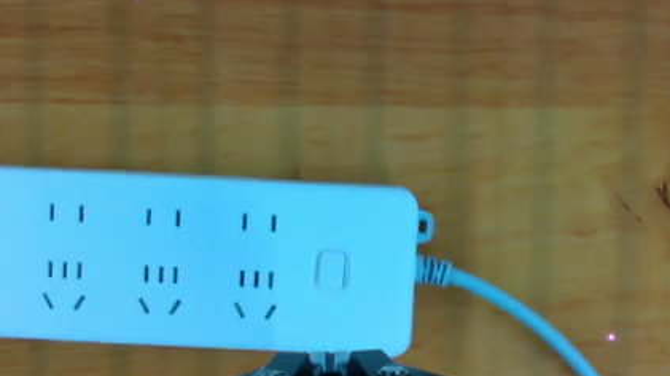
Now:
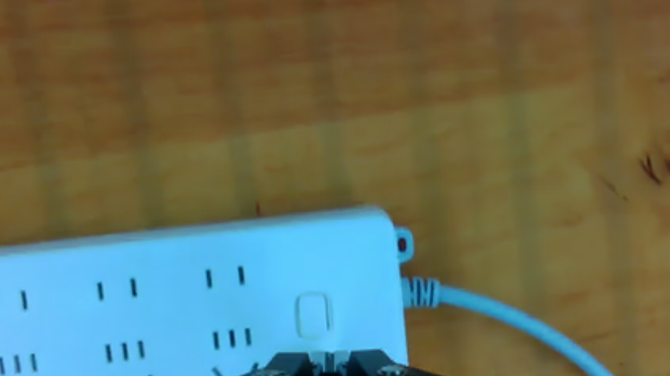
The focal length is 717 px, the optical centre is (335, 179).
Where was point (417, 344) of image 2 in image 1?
[422, 322]
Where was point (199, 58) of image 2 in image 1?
[269, 33]
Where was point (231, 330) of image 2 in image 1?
[257, 271]
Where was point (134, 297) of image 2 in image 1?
[176, 227]
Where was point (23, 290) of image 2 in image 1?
[81, 205]
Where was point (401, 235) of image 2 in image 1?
[423, 217]
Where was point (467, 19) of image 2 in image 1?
[511, 34]
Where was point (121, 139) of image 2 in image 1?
[189, 93]
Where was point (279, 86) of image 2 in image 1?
[334, 68]
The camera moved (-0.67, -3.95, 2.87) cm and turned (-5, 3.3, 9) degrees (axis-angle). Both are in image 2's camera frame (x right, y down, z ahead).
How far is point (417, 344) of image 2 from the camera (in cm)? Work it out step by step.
Same point in image 1: (422, 322)
Lens distortion: small
Corrected for the turn = (422, 322) rotated by (5, -3.3, -9) degrees = (396, 246)
Parallax in y = 246 - 344 = -98 px
Pixels from centre = 246 - 179 = 67 px
Depth = (focal length · move down - pixels from centre · move ahead) / parallax = (717 · (-3.95) - 67 · 2.87) / (-98) = (-2832.15 - 192.29) / (-98) = -3024.44 / (-98) = 30.9 cm
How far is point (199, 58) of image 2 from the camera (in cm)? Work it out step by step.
Same point in image 1: (269, 33)
Lens distortion: small
Corrected for the turn = (269, 33) rotated by (5, -3.3, -9) degrees = (198, -19)
Parallax in y = -19 - 58 = -77 px
Pixels from centre = -19 - 179 = -198 px
Depth = (focal length · move down - pixels from centre · move ahead) / parallax = (717 · (-3.95) - (-198) · 2.87) / (-77) = (-2832.15 - (-568.26)) / (-77) = -2263.89 / (-77) = 29.4 cm
